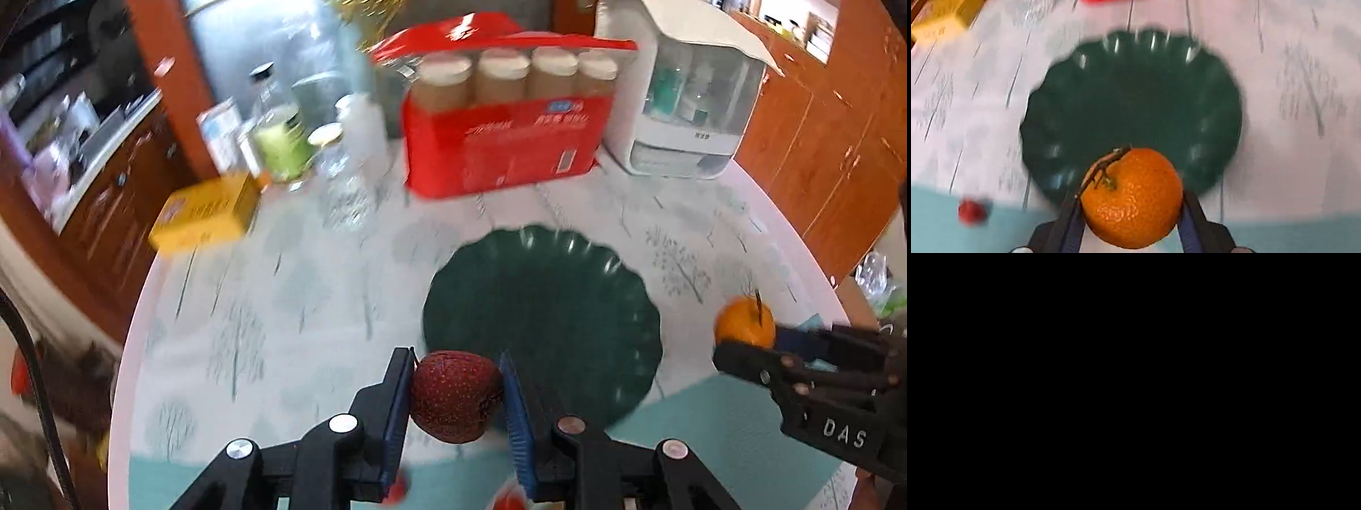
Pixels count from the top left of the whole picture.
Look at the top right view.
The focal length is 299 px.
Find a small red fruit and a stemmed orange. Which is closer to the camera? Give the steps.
Small red fruit: pixel (972, 210), depth ≈ 28.9 cm
Stemmed orange: pixel (1132, 197), depth ≈ 10.0 cm
Depths: 10.0 < 28.9
Closer: stemmed orange
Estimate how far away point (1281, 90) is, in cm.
30.6
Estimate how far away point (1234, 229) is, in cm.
24.9
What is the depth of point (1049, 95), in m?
0.353
